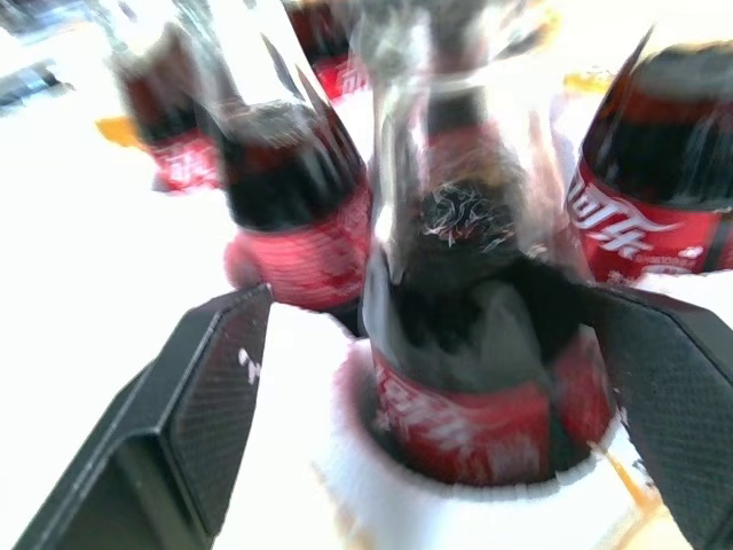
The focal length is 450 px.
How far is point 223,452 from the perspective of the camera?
7.0 cm

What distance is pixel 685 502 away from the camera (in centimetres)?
6.8

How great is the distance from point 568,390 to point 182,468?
0.075 metres

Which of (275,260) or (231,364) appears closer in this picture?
(231,364)

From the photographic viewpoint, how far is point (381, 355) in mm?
99

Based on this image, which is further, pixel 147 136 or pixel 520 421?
pixel 147 136

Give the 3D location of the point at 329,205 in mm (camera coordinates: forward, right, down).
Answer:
(141, -10, -21)

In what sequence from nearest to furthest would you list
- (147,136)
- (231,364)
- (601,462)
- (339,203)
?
1. (231,364)
2. (601,462)
3. (339,203)
4. (147,136)

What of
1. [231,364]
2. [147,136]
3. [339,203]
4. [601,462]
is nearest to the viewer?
[231,364]

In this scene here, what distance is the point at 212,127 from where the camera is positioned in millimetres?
138

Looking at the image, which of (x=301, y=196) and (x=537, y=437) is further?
(x=301, y=196)

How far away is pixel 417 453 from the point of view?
100mm

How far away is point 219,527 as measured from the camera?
0.070 m

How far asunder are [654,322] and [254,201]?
0.110 metres

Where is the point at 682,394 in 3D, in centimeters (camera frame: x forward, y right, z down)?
(6.7, 4.8, 1.8)

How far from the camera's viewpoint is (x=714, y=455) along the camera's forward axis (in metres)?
0.063

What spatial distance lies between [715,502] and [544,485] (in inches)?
1.60

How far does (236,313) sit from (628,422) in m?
0.081

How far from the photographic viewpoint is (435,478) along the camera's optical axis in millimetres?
100

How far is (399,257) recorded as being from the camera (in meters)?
0.095

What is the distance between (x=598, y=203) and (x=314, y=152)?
0.086 metres

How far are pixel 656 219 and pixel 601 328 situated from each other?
0.052 metres

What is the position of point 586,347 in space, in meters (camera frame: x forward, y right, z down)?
(0.093, 0.046, 0.015)
